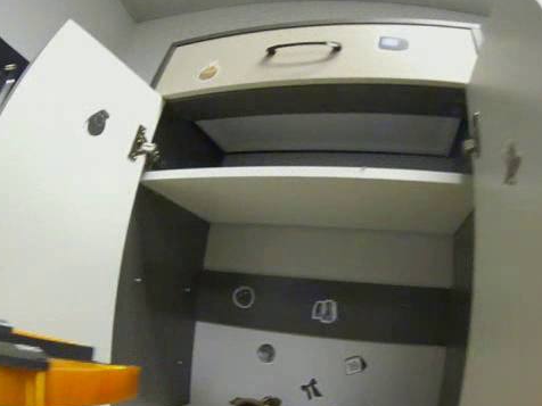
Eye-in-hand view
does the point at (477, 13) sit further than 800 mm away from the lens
Yes
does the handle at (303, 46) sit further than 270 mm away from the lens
Yes
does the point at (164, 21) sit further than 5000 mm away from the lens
No
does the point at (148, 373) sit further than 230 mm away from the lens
Yes
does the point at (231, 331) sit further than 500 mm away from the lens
Yes
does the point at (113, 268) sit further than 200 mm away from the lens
Yes
